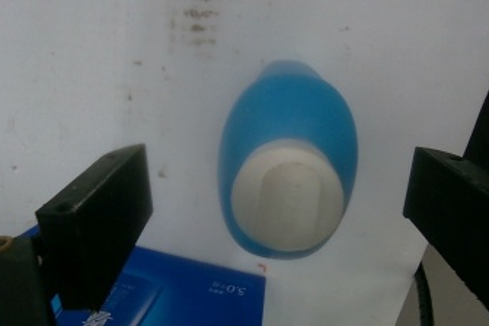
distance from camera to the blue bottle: 85 mm.
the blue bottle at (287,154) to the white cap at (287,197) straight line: 11 mm.
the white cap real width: 31 mm.
